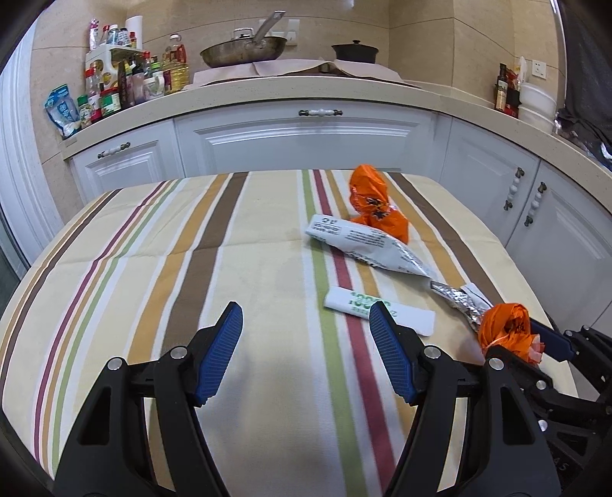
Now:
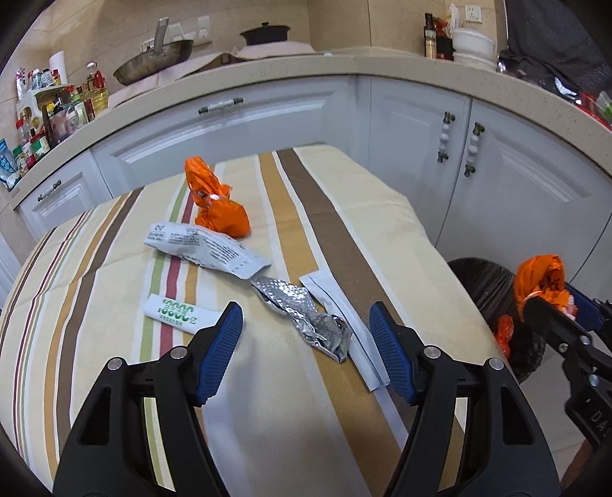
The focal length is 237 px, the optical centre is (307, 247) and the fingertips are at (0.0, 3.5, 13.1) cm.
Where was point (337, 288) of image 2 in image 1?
[485, 298]
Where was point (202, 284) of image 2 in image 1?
[381, 283]
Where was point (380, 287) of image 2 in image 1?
[502, 300]
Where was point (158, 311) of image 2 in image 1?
[349, 303]
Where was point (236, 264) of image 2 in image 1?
[425, 270]
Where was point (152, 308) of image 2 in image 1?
[339, 300]
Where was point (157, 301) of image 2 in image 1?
[344, 293]
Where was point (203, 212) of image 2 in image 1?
[366, 217]
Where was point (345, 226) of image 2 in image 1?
[472, 254]
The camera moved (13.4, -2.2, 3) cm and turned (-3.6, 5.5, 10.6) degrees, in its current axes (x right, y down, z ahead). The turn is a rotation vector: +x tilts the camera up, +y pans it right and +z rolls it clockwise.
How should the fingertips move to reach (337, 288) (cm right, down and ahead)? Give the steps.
Same point in image 1: (485, 298)
Lens distortion: too large to triangulate
Depth by eye ~ 16.0 cm
Right of the camera ~ 2.1 cm
Down from the camera ~ 2.9 cm
From the fingertips = (right, down, depth) - fingertips = (2.1, 2.9, 16.0) - (0.0, 3.5, 13.1) = (2.1, -0.6, 2.9) cm
Between the fingers? no
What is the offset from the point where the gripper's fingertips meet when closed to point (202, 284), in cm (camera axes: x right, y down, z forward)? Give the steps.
Same point in image 1: (381, 283)
Lens distortion: too large to triangulate
Depth by eye ~ 17.8 cm
Right of the camera ~ -8.6 cm
Down from the camera ~ 3.0 cm
From the fingertips = (right, down, depth) - fingertips = (-8.6, 3.0, 17.8) - (0.0, 3.5, 13.1) = (-8.6, -0.5, 4.7) cm
Between the fingers? no
